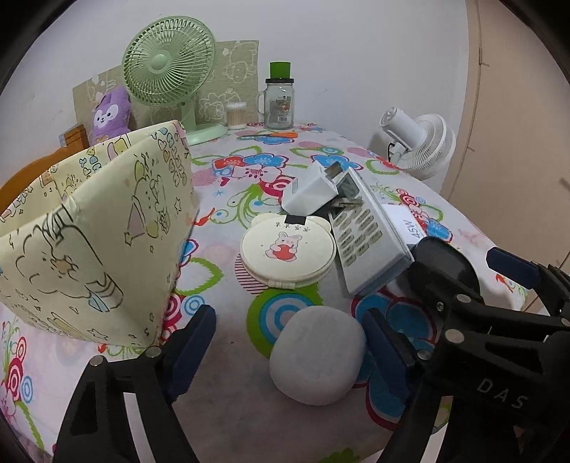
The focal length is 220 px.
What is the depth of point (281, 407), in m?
0.090
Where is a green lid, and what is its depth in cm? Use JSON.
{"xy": [280, 69], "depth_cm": 40.4}
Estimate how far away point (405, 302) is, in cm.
13.6
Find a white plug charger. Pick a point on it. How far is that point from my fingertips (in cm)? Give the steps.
Where the fingertips would meet: at (286, 306), depth ≈ 13.1 cm
White plug charger: at (313, 188), depth ≈ 17.9 cm
Forward = object depth − fingertip depth = 17.9 − 13.1 = 4.8 cm
Right of the fingertips ≈ 2.3 cm
Down from the fingertips ≈ -8.5 cm
Straight-line distance = √(forward² + right² + down²) = √(4.8² + 2.3² + (-8.5)²) = 10.0 cm
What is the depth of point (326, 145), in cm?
40.4
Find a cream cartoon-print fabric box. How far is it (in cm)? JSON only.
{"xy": [127, 187], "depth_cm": 8.2}
